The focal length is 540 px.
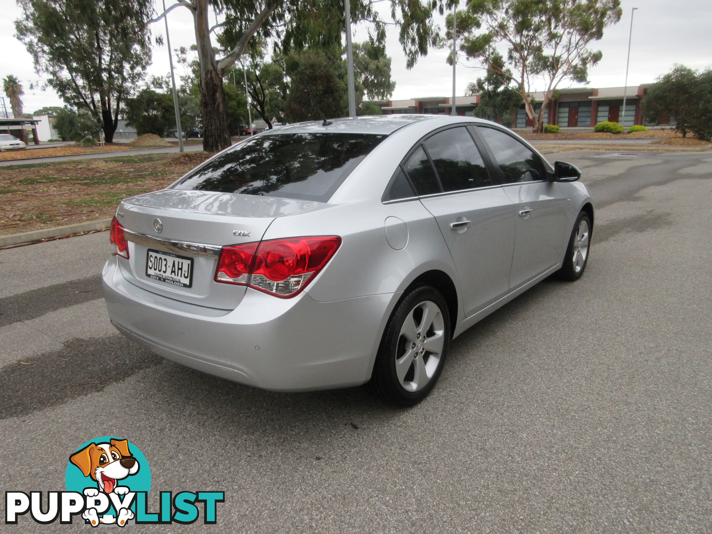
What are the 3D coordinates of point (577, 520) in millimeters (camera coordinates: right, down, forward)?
(890, 1017, 2154)

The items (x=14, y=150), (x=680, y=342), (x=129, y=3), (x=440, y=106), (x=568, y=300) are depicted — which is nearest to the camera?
(x=680, y=342)

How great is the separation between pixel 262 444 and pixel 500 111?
54369mm

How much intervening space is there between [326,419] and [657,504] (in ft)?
5.19

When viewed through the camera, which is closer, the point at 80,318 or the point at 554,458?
the point at 554,458

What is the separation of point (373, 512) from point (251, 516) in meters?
0.50

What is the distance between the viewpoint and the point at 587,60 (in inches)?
1703

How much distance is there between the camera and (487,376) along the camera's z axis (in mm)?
3393

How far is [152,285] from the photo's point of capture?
283 cm

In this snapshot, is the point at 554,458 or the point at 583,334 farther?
the point at 583,334

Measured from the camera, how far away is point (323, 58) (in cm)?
4881

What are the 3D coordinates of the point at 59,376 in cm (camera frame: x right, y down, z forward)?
(-189, 70, 341)

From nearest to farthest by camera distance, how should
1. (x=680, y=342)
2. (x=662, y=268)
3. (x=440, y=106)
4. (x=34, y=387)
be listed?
(x=34, y=387) < (x=680, y=342) < (x=662, y=268) < (x=440, y=106)

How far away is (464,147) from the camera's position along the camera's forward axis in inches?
145

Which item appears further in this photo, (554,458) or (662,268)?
(662,268)

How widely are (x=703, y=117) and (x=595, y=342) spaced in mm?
34590

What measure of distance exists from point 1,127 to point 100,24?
5609 centimetres

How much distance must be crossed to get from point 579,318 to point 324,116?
8.59ft

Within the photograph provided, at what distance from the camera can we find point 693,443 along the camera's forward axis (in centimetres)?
264

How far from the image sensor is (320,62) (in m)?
49.4

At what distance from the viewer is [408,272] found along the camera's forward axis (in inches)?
108

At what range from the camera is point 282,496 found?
232cm

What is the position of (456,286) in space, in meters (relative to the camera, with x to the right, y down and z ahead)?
(0.60, 0.12, 3.23)
